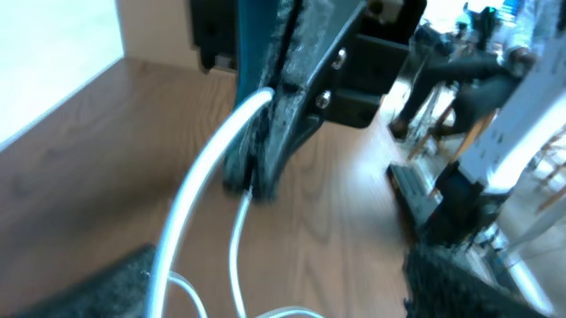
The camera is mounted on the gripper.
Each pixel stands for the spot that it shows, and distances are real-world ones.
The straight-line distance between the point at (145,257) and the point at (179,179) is 445mm.
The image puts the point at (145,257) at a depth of 96mm.
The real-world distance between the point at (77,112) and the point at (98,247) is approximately 365mm.
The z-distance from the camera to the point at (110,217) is 429mm.
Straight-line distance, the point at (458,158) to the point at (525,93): 124mm.
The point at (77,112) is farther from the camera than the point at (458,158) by 169mm.
